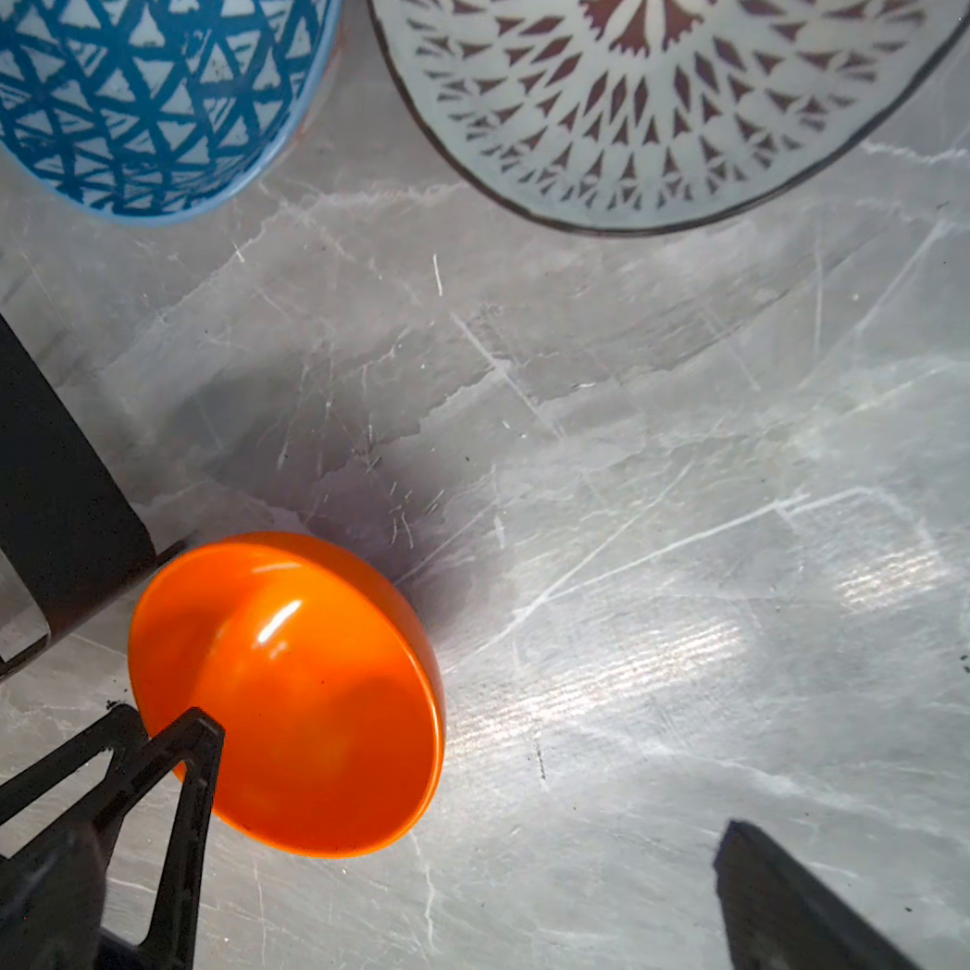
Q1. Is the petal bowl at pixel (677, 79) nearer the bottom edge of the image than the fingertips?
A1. no

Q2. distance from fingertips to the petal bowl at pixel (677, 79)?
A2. approximately 17.1 centimeters

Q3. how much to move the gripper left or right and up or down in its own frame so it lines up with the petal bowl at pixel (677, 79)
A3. right by 6.8 centimeters, then up by 10.5 centimeters

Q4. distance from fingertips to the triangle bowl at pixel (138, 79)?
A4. approximately 21.1 centimeters

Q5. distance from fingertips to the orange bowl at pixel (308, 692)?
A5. approximately 15.3 centimeters

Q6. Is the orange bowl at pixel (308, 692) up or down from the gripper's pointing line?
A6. down

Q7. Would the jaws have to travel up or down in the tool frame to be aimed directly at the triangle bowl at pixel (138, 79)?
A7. up

